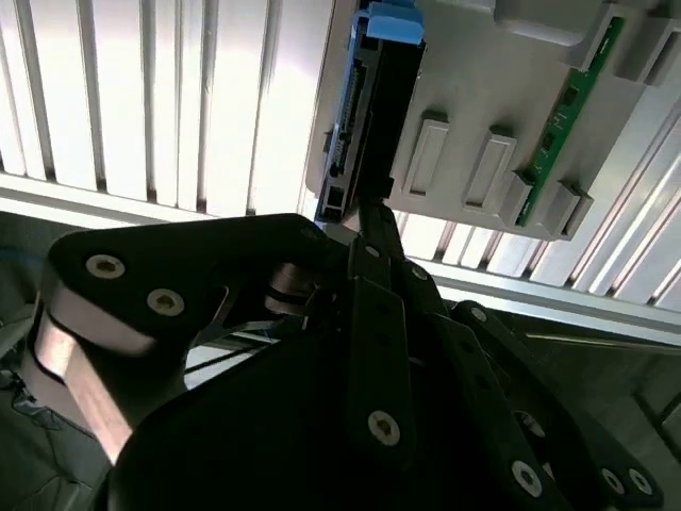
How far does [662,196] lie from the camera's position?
0.316 metres

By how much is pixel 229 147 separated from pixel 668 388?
1781mm

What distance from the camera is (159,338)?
69 millimetres

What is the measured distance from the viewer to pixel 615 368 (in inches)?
55.98

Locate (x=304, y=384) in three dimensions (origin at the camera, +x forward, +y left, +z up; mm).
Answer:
(75, 6, -24)

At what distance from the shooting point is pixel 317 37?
27.0 cm

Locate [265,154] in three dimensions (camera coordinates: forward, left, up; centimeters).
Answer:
(31.4, 5.5, 7.3)

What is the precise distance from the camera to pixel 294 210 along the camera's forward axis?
1.106 feet

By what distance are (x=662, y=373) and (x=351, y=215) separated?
1.740 meters

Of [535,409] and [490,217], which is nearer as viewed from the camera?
[535,409]

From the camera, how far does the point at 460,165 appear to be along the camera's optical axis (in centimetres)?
30.2

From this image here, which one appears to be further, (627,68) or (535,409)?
(627,68)

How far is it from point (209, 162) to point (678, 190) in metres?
0.355

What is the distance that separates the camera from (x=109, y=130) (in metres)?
0.308

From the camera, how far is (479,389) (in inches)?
3.25

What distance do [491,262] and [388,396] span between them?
0.308 m

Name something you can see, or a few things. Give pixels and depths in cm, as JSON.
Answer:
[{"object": "desk", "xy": [160, 97], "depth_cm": 29.4}, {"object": "disk", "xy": [384, 117], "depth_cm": 14.4}, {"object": "grey holder", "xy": [479, 85], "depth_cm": 27.4}]

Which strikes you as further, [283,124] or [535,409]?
[283,124]
